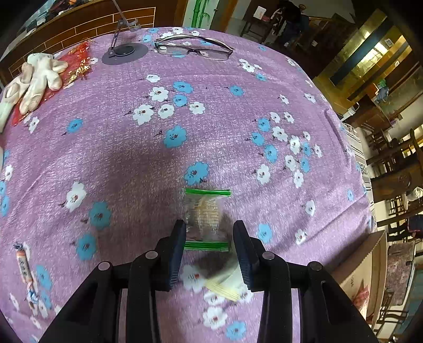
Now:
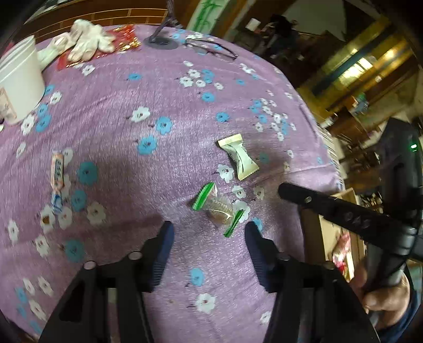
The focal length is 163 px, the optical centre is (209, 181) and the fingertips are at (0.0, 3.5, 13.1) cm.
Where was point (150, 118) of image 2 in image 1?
[83, 206]
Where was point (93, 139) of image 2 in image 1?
[37, 241]
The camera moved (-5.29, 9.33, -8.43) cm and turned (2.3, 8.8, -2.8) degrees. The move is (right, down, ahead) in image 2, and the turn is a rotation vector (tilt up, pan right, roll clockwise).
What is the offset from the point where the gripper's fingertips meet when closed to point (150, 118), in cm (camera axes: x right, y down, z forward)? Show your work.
Match in image 1: (83, 206)
Lens distortion: too large to triangulate
Estimated depth ≈ 17.4 cm
Right of the camera ≈ -7.0 cm
Down from the camera ≈ -7.5 cm
From the fingertips = (right, down, depth) - fingertips = (-7.0, -7.5, 17.4) - (0.0, 3.5, 13.1) = (-7.0, -11.0, 4.3) cm
Would the fingertips close on that exact spot? no
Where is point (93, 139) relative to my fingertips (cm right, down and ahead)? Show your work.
Match in image 1: (37, 241)
Lens distortion: too large to triangulate
Estimated depth ≈ 13.6 cm
Right of the camera ≈ -12.2 cm
Down from the camera ≈ -4.4 cm
From the fingertips = (right, down, depth) - fingertips = (-12.2, -4.4, 13.6) - (0.0, 3.5, 13.1) = (-12.2, -7.9, 0.5) cm
Would the fingertips close on that exact spot? no
